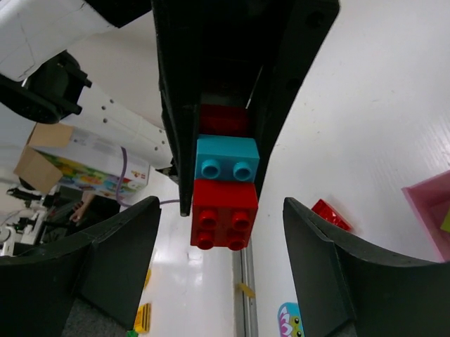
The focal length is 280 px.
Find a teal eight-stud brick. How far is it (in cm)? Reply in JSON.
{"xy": [226, 158], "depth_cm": 13.7}
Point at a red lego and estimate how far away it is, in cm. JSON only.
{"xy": [223, 205], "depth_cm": 13.0}
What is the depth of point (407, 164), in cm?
35.0
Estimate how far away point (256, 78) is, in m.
0.171
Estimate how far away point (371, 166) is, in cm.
38.4
